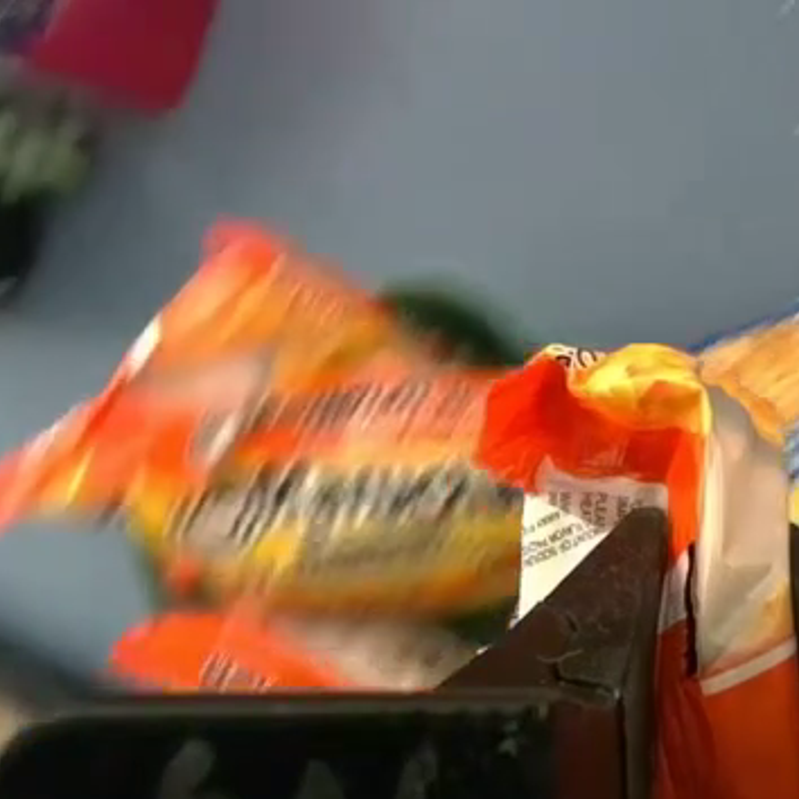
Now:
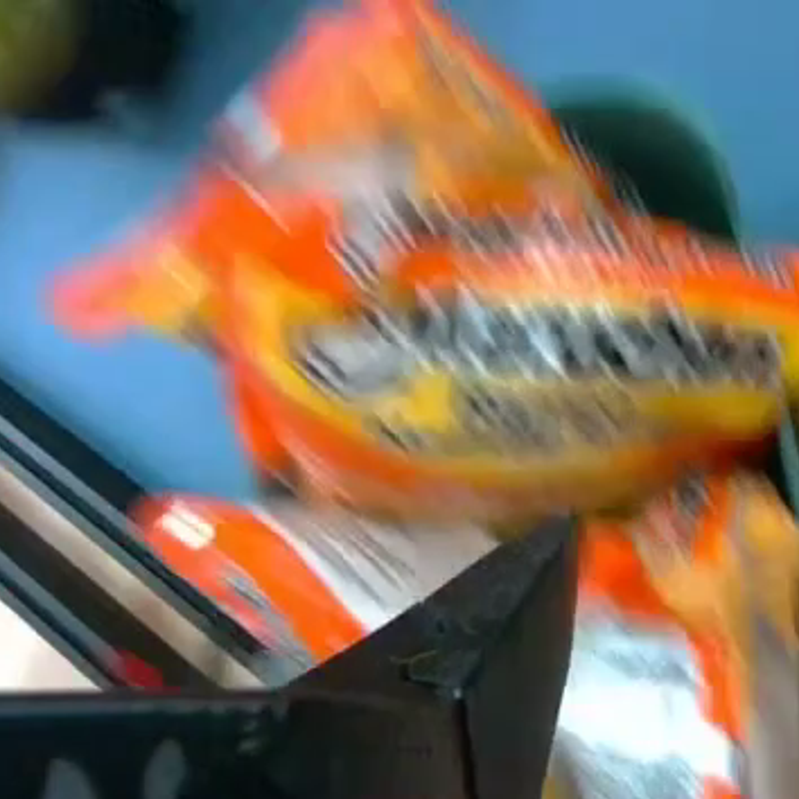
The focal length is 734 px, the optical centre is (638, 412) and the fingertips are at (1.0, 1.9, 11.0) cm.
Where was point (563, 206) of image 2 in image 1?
[398, 373]
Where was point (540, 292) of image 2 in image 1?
[361, 456]
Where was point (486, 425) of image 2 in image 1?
[330, 564]
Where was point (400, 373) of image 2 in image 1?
[259, 532]
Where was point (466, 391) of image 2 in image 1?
[312, 541]
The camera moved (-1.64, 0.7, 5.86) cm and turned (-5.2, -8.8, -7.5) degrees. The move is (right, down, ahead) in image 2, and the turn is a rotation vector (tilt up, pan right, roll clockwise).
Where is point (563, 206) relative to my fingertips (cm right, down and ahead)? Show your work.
Same point in image 1: (398, 373)
Lens distortion: small
Without the rotation = (398, 373) rotated by (5.2, 8.8, 7.5) degrees = (527, 285)
Shift in y = 285 - 206 = 79 px
Pixels from centre = 285 - 412 = -127 px
Depth = (focal length · move down - pixels from centre · move ahead) / shift = (734 · 0.7 - (-127) · 5.86) / 79 = (513.8 - (-744.22)) / 79 = 1258.02 / 79 = 15.9 cm
Right of the camera = (x - centre x) · depth / focal length = (563 - 638) · 15.9 / 734 = -1.6 cm
Down from the camera = (y - centre y) · depth / focal length = (206 - 412) · 15.9 / 734 = -4.5 cm
Offset = (right, down, depth) - fingertips = (-1.6, -4.5, 15.9) - (1.0, 1.9, 11.0) = (-2.6, -6.4, 4.9) cm
Between the fingers? no
